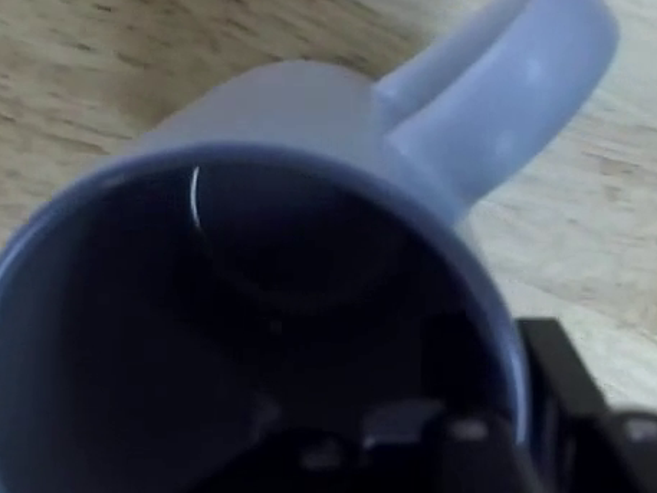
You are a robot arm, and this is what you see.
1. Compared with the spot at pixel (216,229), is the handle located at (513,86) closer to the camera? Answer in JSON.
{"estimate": true}
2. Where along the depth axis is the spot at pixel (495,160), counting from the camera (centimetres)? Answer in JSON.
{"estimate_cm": 17.4}
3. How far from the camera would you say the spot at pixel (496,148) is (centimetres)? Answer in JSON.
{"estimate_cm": 17.3}
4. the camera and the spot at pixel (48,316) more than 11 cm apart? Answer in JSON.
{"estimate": true}
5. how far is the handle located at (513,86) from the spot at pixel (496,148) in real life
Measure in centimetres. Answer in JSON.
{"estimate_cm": 1.0}
